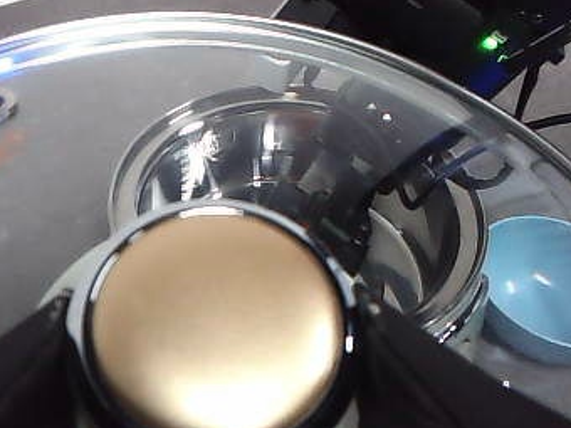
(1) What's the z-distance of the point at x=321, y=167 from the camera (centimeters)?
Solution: 22.7 cm
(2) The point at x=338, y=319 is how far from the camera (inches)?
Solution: 4.4 in
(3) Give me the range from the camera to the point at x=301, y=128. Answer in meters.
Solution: 0.220 m
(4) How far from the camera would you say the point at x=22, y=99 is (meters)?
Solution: 0.192 m
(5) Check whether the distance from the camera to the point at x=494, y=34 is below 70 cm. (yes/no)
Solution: Yes
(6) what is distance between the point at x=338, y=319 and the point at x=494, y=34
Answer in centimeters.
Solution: 27.7 cm
